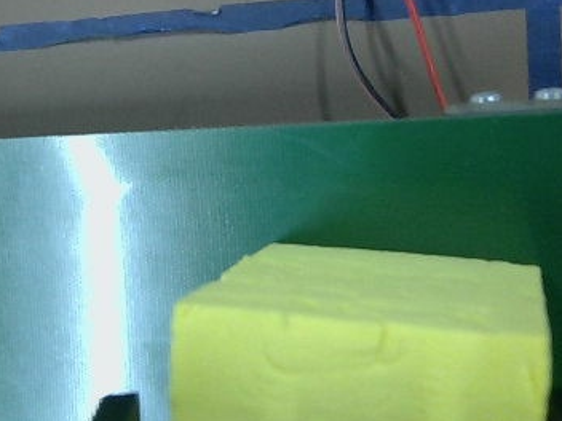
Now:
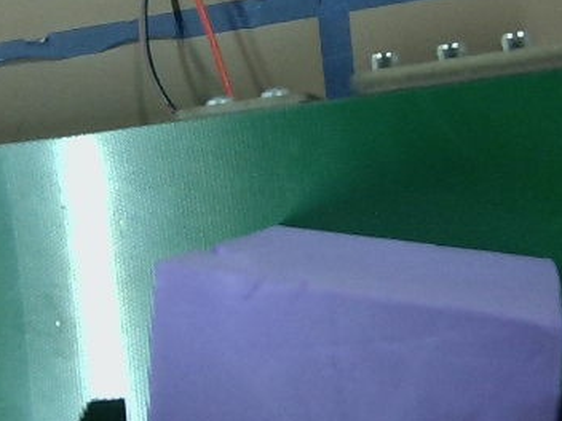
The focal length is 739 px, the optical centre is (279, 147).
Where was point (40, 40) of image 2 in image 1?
[212, 12]
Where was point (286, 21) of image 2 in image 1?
[490, 11]
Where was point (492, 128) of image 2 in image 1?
out of view
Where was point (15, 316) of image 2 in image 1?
hidden
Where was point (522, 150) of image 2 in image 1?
out of view
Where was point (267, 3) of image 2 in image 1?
out of view
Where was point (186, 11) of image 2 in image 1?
out of view
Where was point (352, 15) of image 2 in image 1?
out of view
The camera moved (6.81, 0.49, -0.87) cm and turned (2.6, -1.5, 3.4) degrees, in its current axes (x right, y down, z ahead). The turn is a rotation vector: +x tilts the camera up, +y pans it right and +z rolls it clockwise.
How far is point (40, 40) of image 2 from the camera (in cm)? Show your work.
Match in image 1: (212, 12)
Lens distortion: small
With the camera's turn undone = (212, 12) rotated by (-2.6, 1.5, -3.4) degrees = (225, 50)
Shift in x = 225 - 40 = 185 px
Pixels from centre = 225 - 279 = -54 px
Depth = (focal length * move right - pixels from centre * move ahead) / shift = (739 * 6.81 - (-54) * (-0.87)) / 185 = (5032.59 - 46.98) / 185 = 4985.61 / 185 = 26.9 cm
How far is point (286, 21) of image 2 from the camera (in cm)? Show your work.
Match in image 1: (490, 11)
Lens distortion: small
With the camera's turn undone = (490, 11) rotated by (-2.6, 1.5, -3.4) degrees = (502, 32)
Shift in x = 502 - 286 = 216 px
Pixels from centre = 502 - 279 = 223 px
Depth = (focal length * move right - pixels from centre * move ahead) / shift = (739 * 6.81 - 223 * (-0.87)) / 216 = (5032.59 - (-194.01)) / 216 = 5226.6 / 216 = 24.2 cm
